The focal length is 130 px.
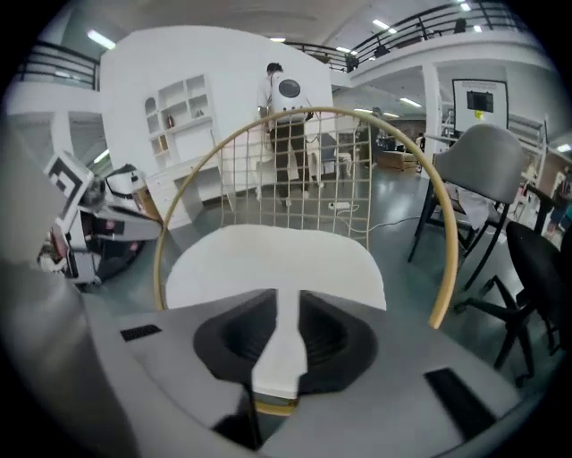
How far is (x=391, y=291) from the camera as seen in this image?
551mm

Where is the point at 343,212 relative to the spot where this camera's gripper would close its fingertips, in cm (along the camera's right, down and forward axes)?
(55.2, -19.5, 113.9)

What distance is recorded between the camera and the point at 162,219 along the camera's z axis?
1426 millimetres

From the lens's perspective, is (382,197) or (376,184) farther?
(376,184)

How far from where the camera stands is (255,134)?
1718mm

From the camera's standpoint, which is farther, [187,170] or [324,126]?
[324,126]

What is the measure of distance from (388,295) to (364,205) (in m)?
1.002

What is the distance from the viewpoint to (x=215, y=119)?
57.38 inches

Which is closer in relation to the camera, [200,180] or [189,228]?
[189,228]

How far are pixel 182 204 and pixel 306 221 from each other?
1.503 meters

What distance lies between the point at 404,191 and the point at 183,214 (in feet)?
9.635

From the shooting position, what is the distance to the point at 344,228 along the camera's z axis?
3.358 ft

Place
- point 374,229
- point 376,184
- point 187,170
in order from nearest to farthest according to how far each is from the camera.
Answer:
point 374,229, point 187,170, point 376,184

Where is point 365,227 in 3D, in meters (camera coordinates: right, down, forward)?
(0.638, 0.004, 1.006)

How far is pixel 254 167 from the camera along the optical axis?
1.622 meters

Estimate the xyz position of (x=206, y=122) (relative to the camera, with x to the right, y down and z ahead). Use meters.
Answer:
(-1.136, -1.475, 1.448)

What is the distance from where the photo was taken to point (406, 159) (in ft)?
7.245

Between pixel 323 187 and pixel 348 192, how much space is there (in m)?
0.399

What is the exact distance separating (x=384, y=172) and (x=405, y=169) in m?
0.596

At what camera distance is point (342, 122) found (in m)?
3.728

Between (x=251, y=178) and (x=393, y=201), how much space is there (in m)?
1.972

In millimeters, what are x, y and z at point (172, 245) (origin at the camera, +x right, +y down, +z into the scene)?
(-1219, 196, 1191)

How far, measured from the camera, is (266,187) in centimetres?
217.5

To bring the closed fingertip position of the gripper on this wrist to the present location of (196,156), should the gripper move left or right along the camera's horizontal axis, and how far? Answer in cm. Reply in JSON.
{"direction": "left", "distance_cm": 133.9}

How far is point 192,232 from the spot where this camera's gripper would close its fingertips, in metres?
1.650

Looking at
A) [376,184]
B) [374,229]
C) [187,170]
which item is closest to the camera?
[374,229]
